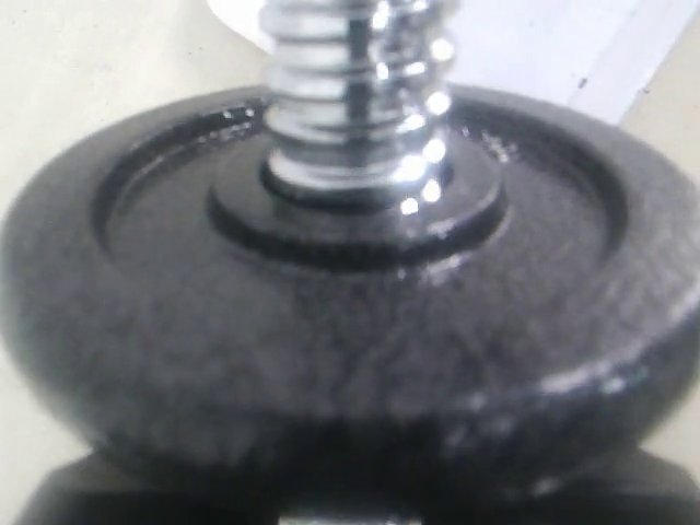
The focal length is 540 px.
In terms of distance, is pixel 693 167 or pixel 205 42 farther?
pixel 205 42

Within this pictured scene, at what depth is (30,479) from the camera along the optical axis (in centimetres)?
25.9

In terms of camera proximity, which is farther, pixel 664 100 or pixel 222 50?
pixel 222 50

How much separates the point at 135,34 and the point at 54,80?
52 millimetres

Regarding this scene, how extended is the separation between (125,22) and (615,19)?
0.766 ft

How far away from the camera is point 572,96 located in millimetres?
218

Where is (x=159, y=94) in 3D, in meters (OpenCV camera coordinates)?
(-0.095, -0.072, 0.272)

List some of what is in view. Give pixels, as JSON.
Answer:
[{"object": "mounted disc", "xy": [329, 362]}, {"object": "dumbbell bar", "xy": [356, 98]}]

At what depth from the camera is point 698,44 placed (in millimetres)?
211

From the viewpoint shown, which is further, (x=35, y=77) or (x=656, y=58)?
(x=35, y=77)

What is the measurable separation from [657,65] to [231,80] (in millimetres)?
185

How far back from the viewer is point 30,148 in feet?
0.94

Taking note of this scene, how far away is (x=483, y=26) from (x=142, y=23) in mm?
172

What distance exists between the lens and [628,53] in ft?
0.70

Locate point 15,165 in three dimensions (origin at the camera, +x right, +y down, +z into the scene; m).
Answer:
(-0.175, -0.038, 0.287)

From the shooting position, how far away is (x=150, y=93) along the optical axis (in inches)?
10.75

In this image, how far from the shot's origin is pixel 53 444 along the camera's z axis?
0.26m

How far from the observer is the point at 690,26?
0.21 m
